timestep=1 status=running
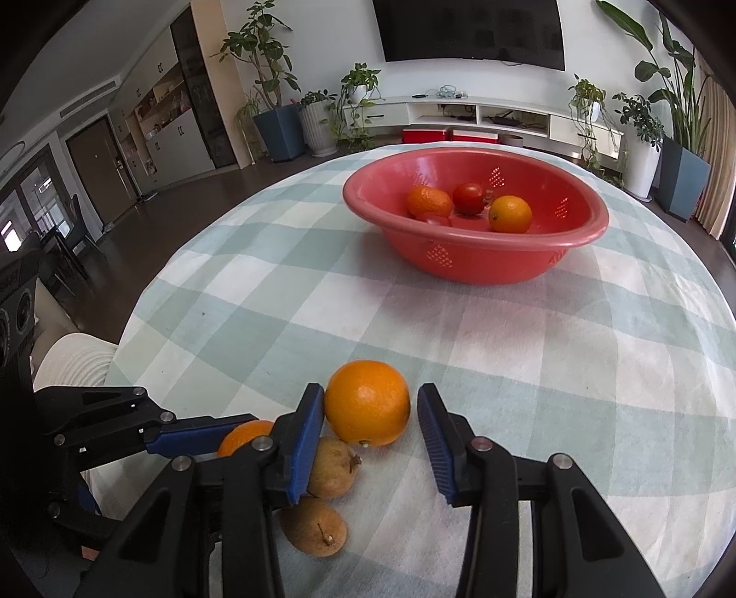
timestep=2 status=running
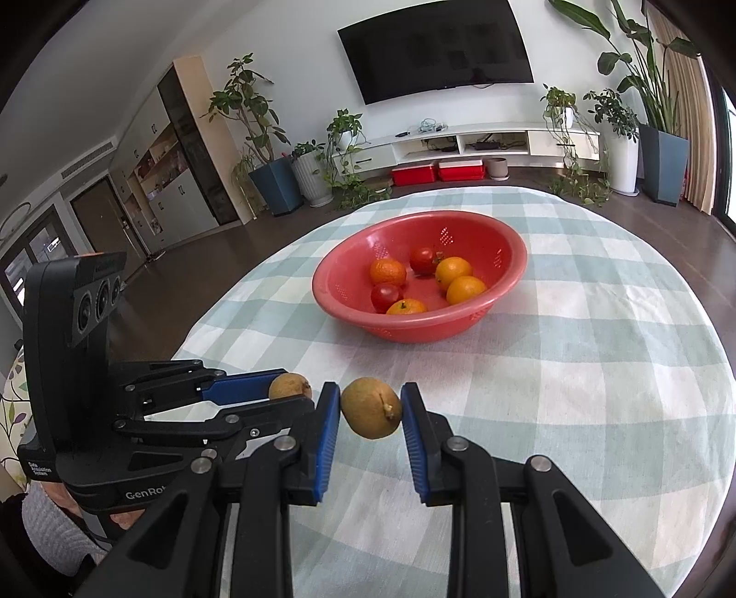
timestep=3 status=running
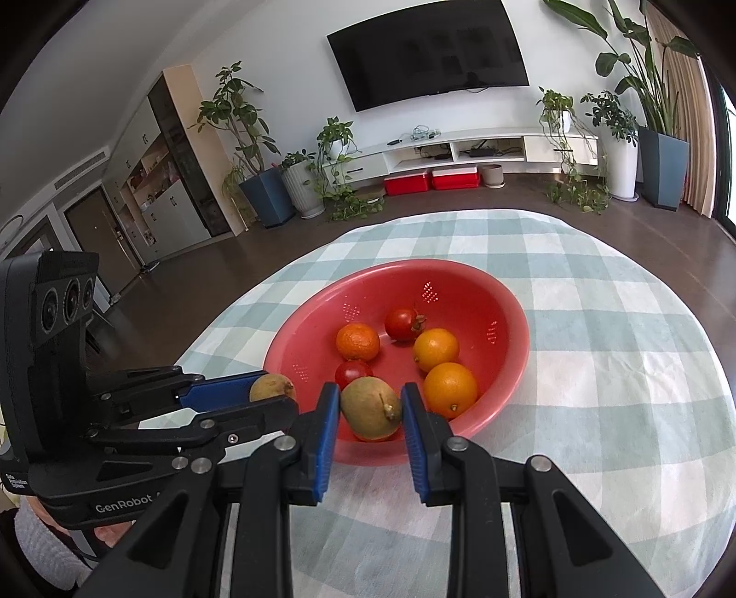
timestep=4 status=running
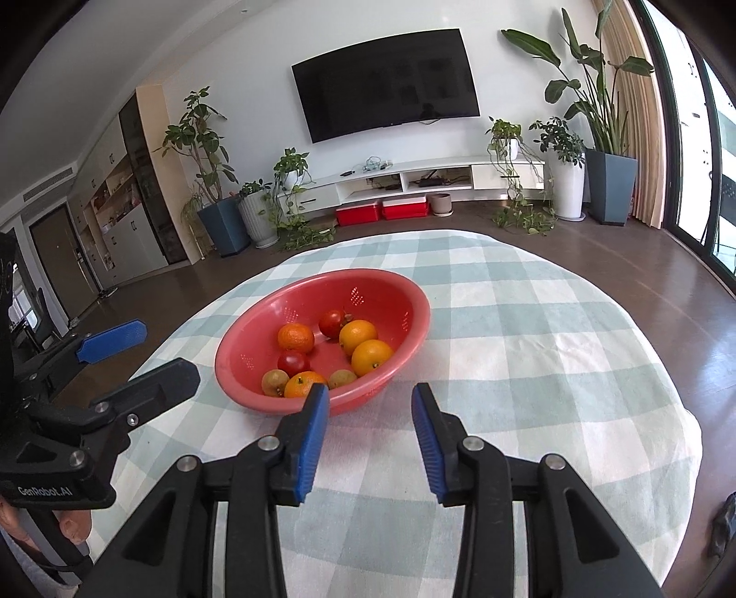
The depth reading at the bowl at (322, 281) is 12.5 inches.
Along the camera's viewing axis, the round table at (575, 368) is 7.8 inches out.
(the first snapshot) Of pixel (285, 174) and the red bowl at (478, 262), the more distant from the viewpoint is pixel (285, 174).
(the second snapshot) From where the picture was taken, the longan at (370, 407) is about 4.2 inches away.
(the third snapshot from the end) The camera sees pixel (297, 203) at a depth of 98.2 inches.
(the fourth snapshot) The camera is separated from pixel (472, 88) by 55.0 inches.
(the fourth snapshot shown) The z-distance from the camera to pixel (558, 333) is 9.3 inches.
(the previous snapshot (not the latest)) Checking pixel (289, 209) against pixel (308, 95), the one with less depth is pixel (308, 95).
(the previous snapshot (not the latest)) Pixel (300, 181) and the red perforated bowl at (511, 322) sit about 91.6 inches from each other.
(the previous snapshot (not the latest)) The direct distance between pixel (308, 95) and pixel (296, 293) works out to 90.9 inches.
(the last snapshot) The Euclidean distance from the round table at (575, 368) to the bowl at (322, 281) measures 10.9 inches.
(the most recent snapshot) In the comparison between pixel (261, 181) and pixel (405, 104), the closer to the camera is pixel (405, 104).
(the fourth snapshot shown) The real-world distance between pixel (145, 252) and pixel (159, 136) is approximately 61.9 inches.
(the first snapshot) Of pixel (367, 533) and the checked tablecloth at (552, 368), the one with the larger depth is the checked tablecloth at (552, 368).
